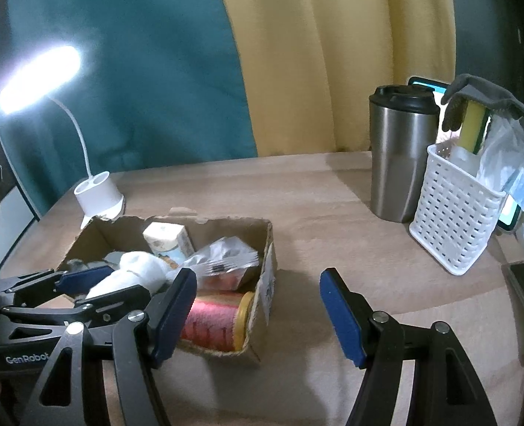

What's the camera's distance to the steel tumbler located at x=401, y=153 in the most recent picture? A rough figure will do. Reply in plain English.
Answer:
From where the picture was taken, the steel tumbler located at x=401, y=153 in the most recent picture is about 21 cm away.
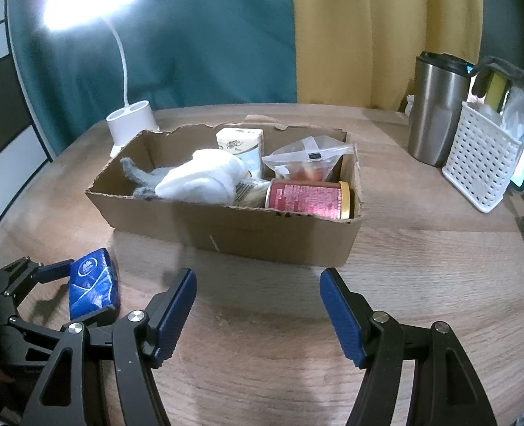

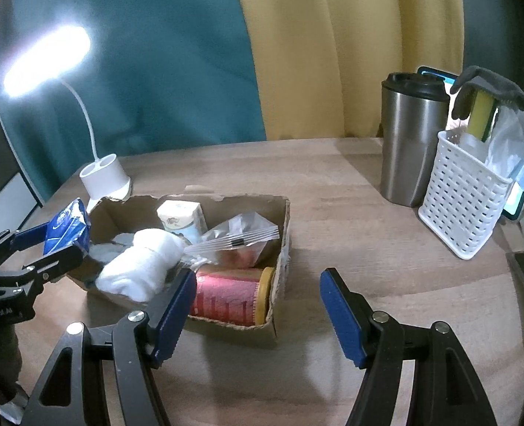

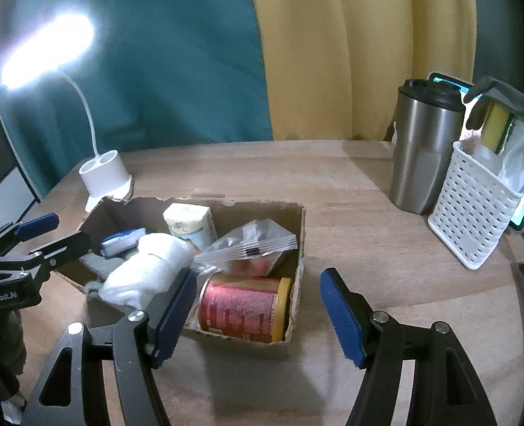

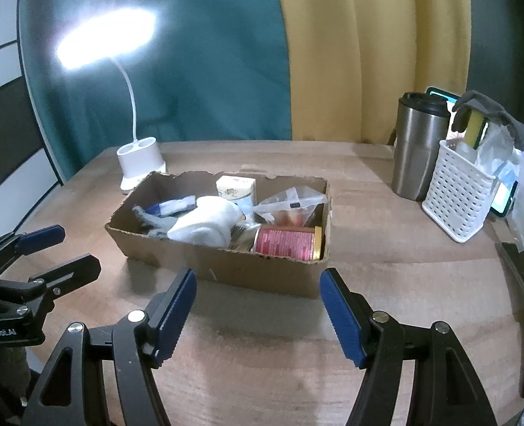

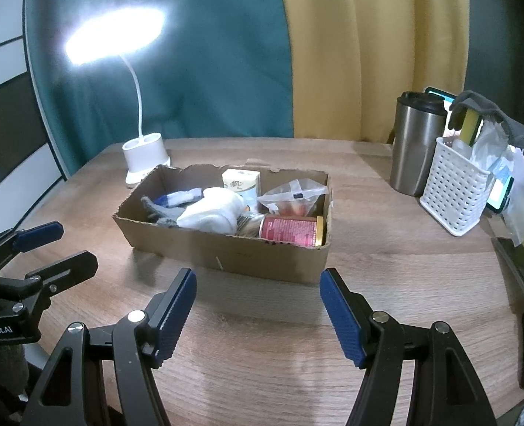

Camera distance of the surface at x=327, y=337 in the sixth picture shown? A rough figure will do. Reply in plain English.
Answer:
The distance between the lens and the surface at x=327, y=337 in the sixth picture shown is 19 cm.
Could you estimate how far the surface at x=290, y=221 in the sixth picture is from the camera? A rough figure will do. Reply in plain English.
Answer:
Relative to the camera, the surface at x=290, y=221 in the sixth picture sits at a depth of 23 cm.
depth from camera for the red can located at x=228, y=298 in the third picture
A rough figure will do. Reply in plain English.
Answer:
The red can located at x=228, y=298 in the third picture appears at a camera distance of 15 cm.
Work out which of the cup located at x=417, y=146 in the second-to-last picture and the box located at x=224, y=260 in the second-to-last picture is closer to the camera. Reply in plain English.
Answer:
For the cup located at x=417, y=146 in the second-to-last picture versus the box located at x=224, y=260 in the second-to-last picture, closer to the camera is the box.
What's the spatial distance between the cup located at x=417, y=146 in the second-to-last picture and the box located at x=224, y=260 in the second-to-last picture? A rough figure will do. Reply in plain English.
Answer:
A straight line from the cup located at x=417, y=146 in the second-to-last picture to the box located at x=224, y=260 in the second-to-last picture would be 31 cm long.
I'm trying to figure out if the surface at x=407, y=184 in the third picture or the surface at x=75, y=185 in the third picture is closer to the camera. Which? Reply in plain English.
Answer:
Looking at the surface at x=407, y=184 in the third picture and the surface at x=75, y=185 in the third picture, what sits nearer the lens is the surface at x=407, y=184 in the third picture.
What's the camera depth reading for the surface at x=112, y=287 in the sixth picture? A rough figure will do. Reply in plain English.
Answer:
The scene depth at the surface at x=112, y=287 in the sixth picture is 24 cm.
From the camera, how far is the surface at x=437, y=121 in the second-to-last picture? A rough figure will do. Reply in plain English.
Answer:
Looking through the camera, the surface at x=437, y=121 in the second-to-last picture is about 23 cm away.
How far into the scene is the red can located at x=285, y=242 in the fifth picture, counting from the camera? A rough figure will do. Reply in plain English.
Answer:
The red can located at x=285, y=242 in the fifth picture is at a depth of 21 cm.
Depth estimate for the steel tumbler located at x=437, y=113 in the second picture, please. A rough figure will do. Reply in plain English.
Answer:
In camera coordinates, the steel tumbler located at x=437, y=113 in the second picture has a depth of 22 cm.
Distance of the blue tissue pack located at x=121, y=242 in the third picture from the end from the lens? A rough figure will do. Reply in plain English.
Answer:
The blue tissue pack located at x=121, y=242 in the third picture from the end appears at a camera distance of 21 cm.
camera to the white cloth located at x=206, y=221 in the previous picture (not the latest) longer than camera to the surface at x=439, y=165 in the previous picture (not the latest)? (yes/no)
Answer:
no
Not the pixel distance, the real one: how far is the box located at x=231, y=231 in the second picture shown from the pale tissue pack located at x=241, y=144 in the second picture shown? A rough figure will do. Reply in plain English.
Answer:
Measured point to point, the box located at x=231, y=231 in the second picture shown and the pale tissue pack located at x=241, y=144 in the second picture shown are 10 cm apart.
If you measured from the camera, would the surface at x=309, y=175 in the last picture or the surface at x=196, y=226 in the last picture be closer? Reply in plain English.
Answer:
Comparing the surface at x=309, y=175 in the last picture and the surface at x=196, y=226 in the last picture, the smaller distance from the camera belongs to the surface at x=196, y=226 in the last picture.
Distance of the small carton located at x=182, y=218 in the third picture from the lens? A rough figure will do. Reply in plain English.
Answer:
The small carton located at x=182, y=218 in the third picture appears at a camera distance of 22 cm.
